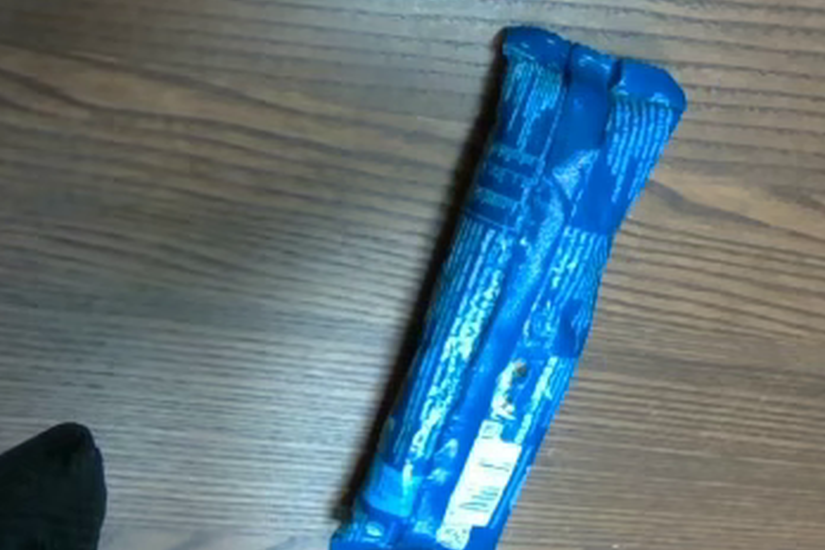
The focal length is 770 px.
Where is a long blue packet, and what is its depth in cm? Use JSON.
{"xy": [591, 105], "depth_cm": 23.6}
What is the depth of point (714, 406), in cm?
30.9
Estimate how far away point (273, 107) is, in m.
0.236
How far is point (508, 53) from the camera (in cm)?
23.8
